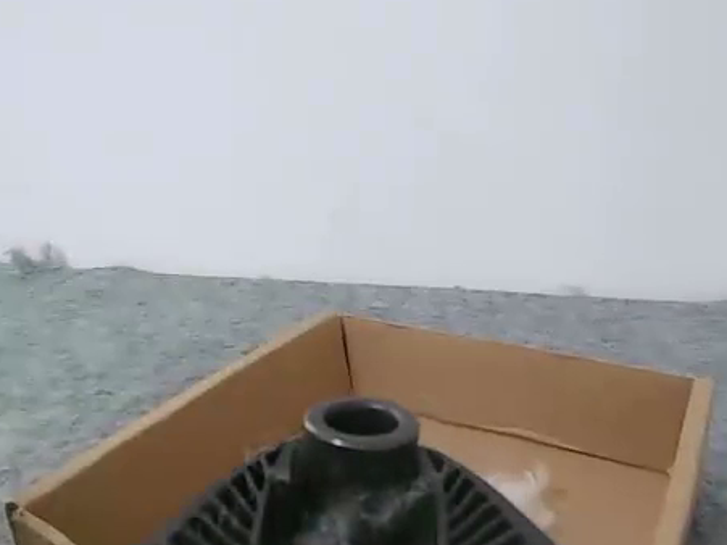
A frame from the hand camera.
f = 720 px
Prompt: The spot at (x=711, y=332) or the spot at (x=128, y=150), which one's closer?
Response: the spot at (x=711, y=332)

Prompt: Camera distance of the spot at (x=618, y=342)?
Response: 14.2 inches

Prompt: What distance separates the spot at (x=384, y=268) from the camera?
Response: 18.2 inches

Prompt: Any idea how far the spot at (x=292, y=484) is from the spot at (x=348, y=521)?
Response: 0.4 inches

Prompt: Depth of the spot at (x=65, y=447) minus depth of the spot at (x=348, y=521)?
Response: 7.6 inches

Prompt: In the actual world, the spot at (x=384, y=268) is how far from the spot at (x=128, y=150)?
Response: 7.2 inches

Prompt: How much distance lies between the spot at (x=618, y=342) and the spot at (x=65, y=447), point to point?
Response: 10.2 inches

Prompt: Depth estimate for the spot at (x=292, y=484), please.
Response: 4.3 inches

